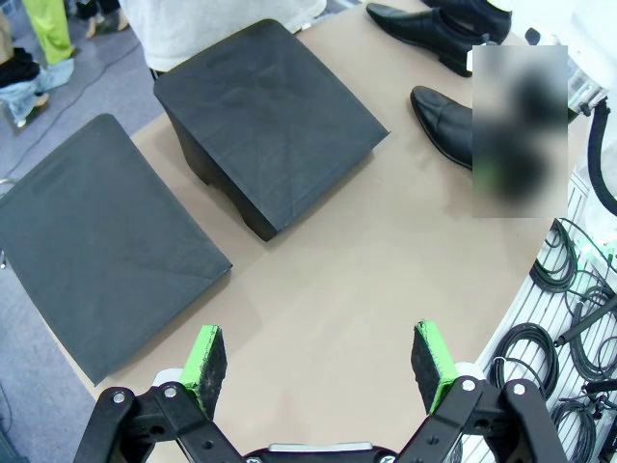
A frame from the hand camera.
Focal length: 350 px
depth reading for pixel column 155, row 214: 360 mm
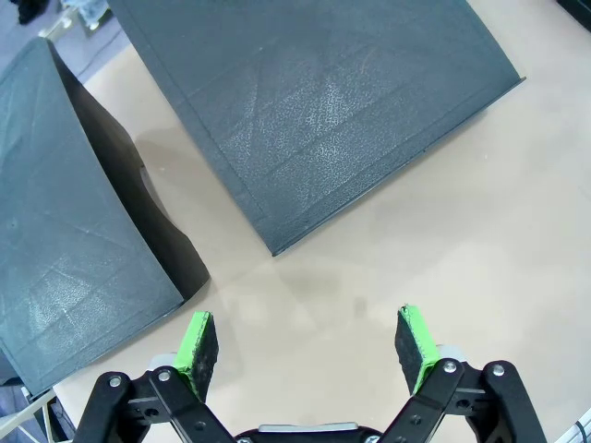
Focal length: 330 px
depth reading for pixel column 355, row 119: 189 mm
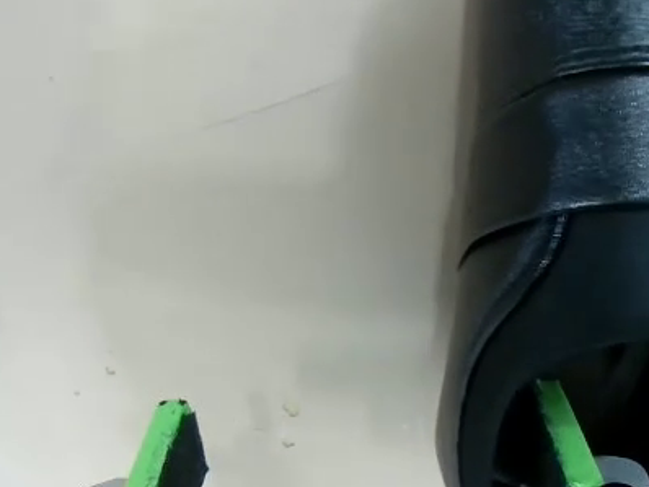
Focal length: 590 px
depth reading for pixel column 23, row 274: 213 mm
